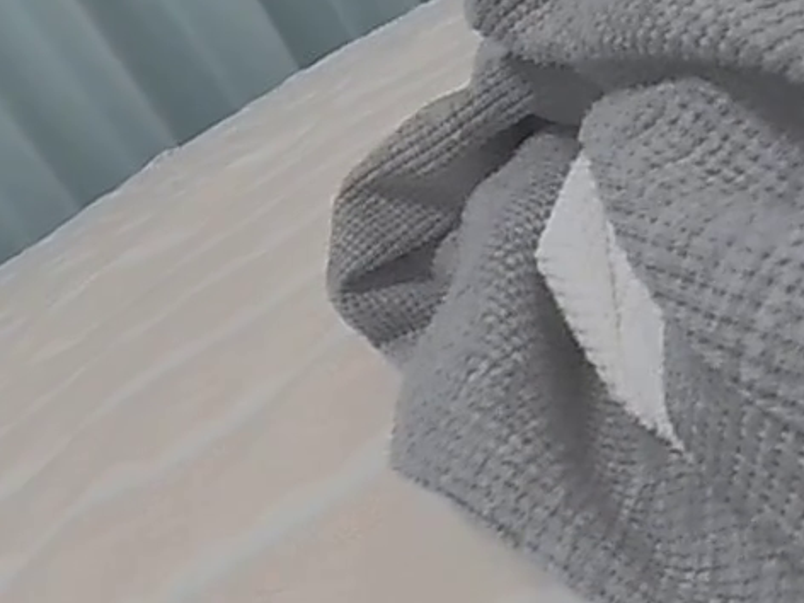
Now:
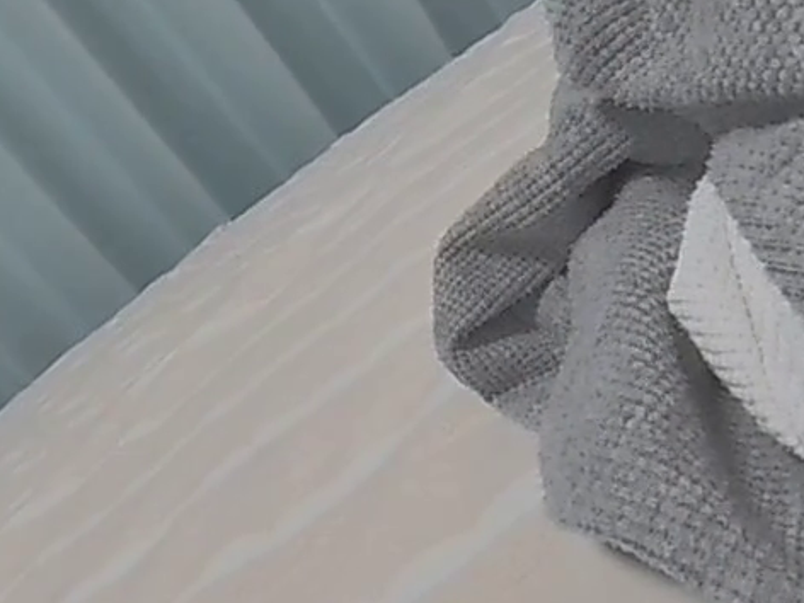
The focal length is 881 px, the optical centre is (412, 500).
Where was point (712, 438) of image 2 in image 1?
[562, 401]
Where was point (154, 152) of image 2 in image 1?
[111, 73]
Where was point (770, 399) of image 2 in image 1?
[621, 366]
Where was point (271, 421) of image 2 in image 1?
[175, 352]
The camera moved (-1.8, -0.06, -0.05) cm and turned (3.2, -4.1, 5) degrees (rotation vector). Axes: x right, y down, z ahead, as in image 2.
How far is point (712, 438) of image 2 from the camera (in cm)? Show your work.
Match in image 1: (562, 401)
Lens distortion: too large to triangulate
Depth ≈ 14.9 cm
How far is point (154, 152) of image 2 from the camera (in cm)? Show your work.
Match in image 1: (111, 73)
Lens distortion: too large to triangulate
Depth ≈ 119.3 cm
